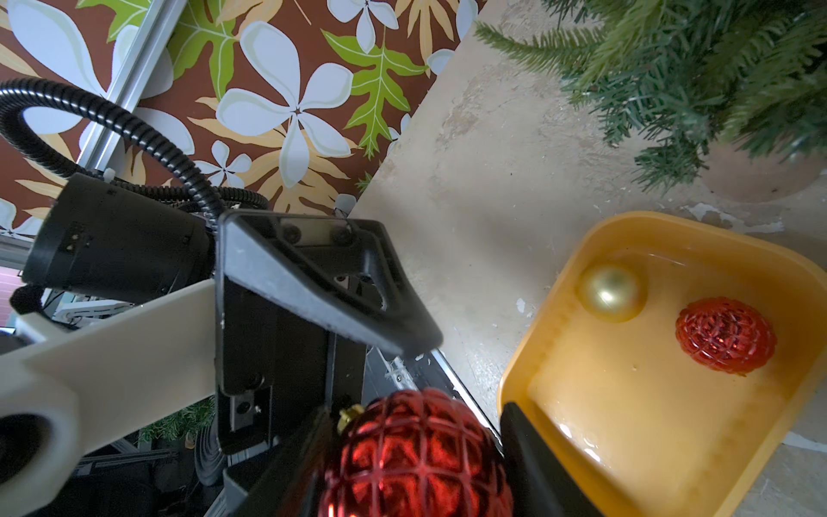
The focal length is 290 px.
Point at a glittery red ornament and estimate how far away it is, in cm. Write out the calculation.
Position in the image: (418, 464)
Edge pixels: (340, 452), (497, 452)
Size in pixels = 497 − 340 = 157 px
Physical size ≈ 4.0 cm
Distance from the camera = focal length × physical size ÷ size in pixels = 290 × 4.0 ÷ 157 = 7.4 cm
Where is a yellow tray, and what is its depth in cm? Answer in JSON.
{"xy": [664, 433], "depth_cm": 25.8}
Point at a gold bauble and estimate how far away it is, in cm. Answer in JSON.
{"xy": [610, 286], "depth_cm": 27.6}
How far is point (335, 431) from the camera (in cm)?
8.2
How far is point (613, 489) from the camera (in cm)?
26.9
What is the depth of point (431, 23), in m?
0.636
